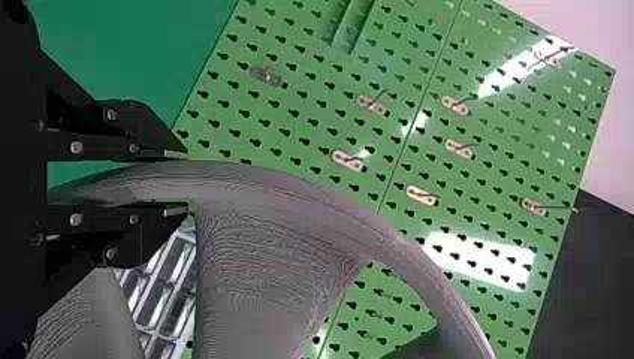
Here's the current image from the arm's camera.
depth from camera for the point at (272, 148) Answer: 28.5 inches.
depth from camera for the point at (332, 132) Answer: 29.9 inches.
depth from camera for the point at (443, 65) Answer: 32.0 inches.
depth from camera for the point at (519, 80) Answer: 33.3 inches.
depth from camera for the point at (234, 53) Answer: 28.5 inches.
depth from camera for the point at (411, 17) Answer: 31.9 inches.
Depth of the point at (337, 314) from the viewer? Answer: 28.4 inches.
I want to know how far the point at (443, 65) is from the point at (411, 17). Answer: 5.7 inches.
